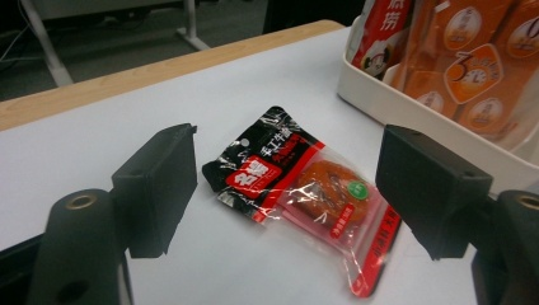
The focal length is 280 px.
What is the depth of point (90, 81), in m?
0.333
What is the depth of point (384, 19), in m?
0.275
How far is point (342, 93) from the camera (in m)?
0.341
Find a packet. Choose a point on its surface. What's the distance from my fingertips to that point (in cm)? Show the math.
Where the fingertips would meet: at (281, 140), depth ≈ 10.8 cm
Packet: at (277, 176), depth ≈ 23.5 cm
Ahead = object depth - fingertip depth = 23.5 - 10.8 = 12.7 cm
Right of the fingertips ≈ 0.2 cm
Down from the fingertips ≈ 2.4 cm
Straight-line distance = √(ahead² + right² + down²) = √(12.7² + 0.2² + 2.4²) = 12.9 cm
